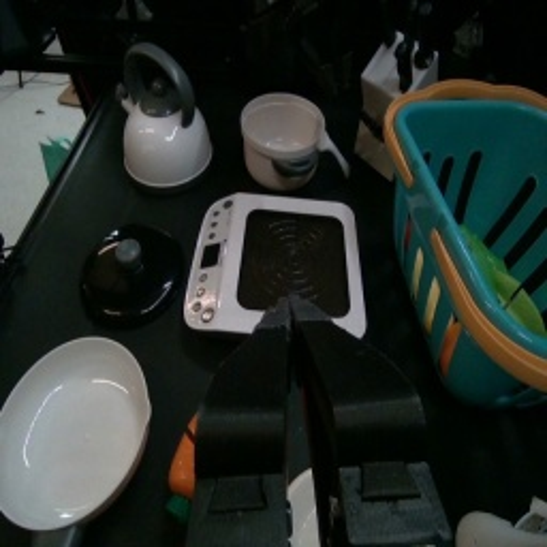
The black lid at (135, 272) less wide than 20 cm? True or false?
True.
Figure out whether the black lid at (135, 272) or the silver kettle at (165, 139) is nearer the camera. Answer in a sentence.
Measured from the camera, the closer of the silver kettle at (165, 139) and the black lid at (135, 272) is the black lid.
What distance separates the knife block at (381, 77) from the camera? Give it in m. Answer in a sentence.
Seen from the camera, the knife block at (381, 77) lies at a depth of 0.419 m.
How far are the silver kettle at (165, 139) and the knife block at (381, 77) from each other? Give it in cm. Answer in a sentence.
In the real scene, the silver kettle at (165, 139) and the knife block at (381, 77) are separated by 27.8 cm, point to point.
